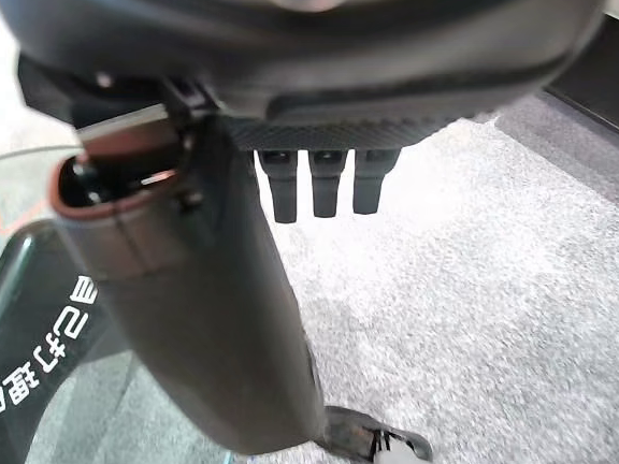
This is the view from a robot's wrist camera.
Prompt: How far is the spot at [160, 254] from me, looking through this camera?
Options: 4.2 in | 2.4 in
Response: 2.4 in

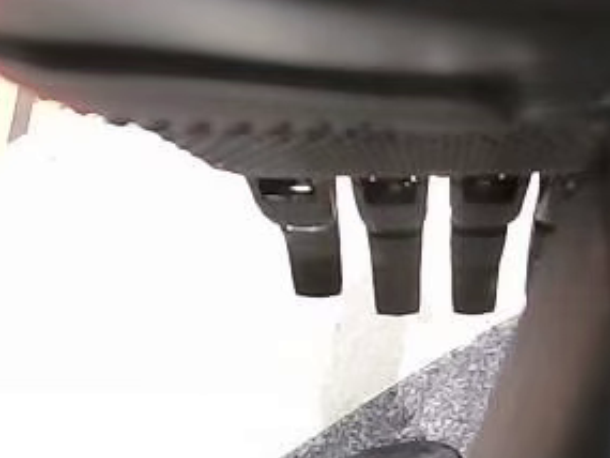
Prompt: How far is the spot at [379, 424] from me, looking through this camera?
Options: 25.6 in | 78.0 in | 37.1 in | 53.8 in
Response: 25.6 in

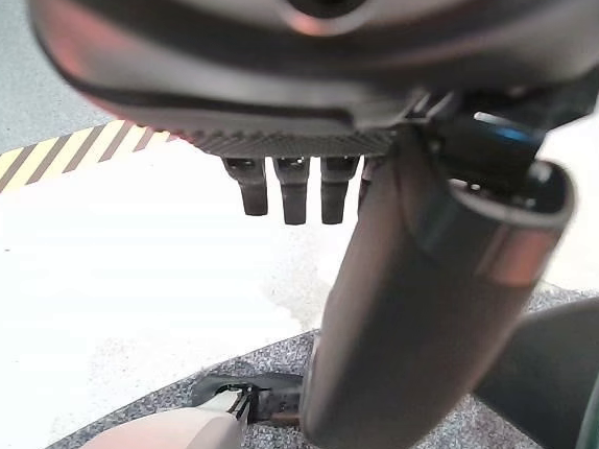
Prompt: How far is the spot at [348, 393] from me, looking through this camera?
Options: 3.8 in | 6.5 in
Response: 3.8 in

